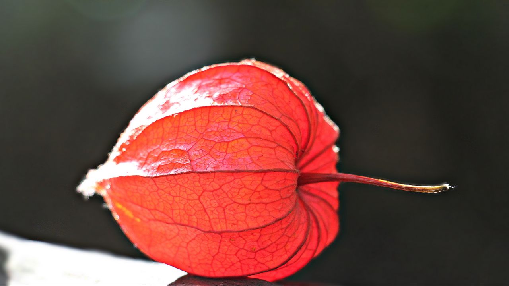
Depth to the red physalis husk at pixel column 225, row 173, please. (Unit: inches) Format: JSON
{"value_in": 5.1}
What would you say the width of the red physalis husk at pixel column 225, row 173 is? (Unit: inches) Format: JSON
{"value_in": 1.6}
